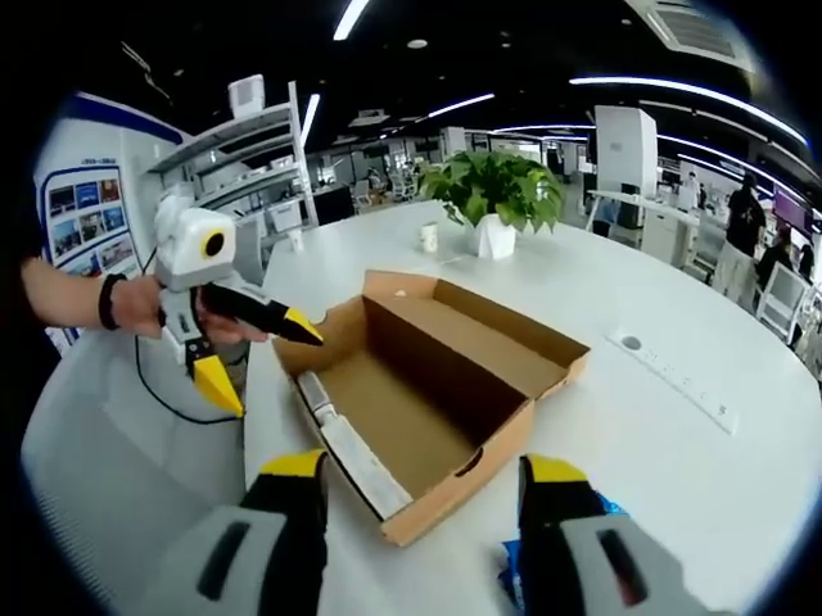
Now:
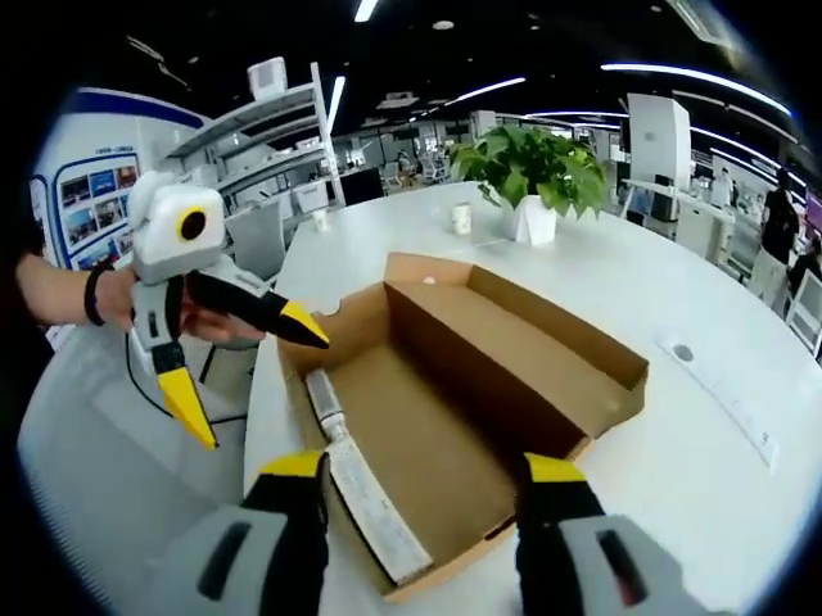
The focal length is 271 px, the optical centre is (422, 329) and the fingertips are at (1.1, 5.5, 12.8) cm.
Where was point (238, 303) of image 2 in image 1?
[247, 310]
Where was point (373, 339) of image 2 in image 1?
[353, 344]
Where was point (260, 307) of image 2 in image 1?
[266, 313]
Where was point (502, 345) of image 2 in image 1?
[464, 342]
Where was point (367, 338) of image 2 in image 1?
[349, 343]
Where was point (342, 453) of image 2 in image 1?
[334, 430]
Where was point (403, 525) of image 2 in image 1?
[390, 478]
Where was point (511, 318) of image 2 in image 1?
[472, 322]
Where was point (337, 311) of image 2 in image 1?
[323, 320]
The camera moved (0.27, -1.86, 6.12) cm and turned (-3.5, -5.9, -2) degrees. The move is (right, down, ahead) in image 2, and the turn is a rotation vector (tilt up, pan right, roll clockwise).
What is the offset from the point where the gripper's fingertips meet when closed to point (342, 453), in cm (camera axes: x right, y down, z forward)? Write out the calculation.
Same point in image 1: (334, 430)
Lens distortion: too large to triangulate
Depth by eye ≈ 18.2 cm
Right of the camera ≈ -6.0 cm
Down from the camera ≈ 9.3 cm
From the fingertips = (right, down, depth) - fingertips = (-6.0, 9.3, 18.2) - (1.1, 5.5, 12.8) = (-7.1, 3.8, 5.4) cm
Would closing now pinch that exact spot? no
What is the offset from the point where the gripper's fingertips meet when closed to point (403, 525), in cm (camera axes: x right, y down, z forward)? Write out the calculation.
Same point in image 1: (390, 478)
Lens distortion: too large to triangulate
Depth by eye ≈ 13.5 cm
Right of the camera ≈ -1.1 cm
Down from the camera ≈ 12.1 cm
From the fingertips = (right, down, depth) - fingertips = (-1.1, 12.1, 13.5) - (1.1, 5.5, 12.8) = (-2.2, 6.6, 0.7) cm
Would closing now pinch that exact spot? no
